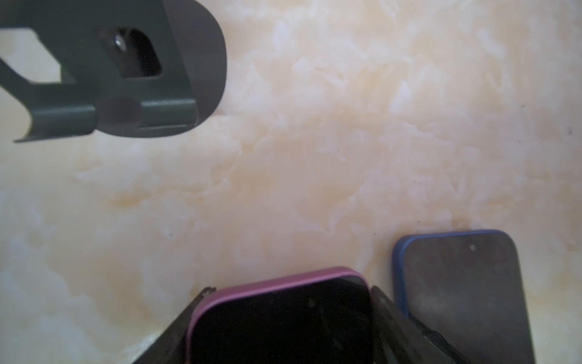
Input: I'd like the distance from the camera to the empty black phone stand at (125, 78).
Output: 7.8 centimeters or so.
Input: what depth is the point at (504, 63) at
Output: 14.5 centimeters or so.
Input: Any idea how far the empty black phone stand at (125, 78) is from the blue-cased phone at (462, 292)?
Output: Roughly 17.9 centimeters in a straight line.
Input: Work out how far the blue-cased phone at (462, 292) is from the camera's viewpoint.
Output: 10.5 centimeters or so.
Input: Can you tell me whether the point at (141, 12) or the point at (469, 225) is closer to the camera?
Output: The point at (141, 12).
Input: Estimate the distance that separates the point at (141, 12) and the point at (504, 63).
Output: Best guess: 21.8 centimeters.
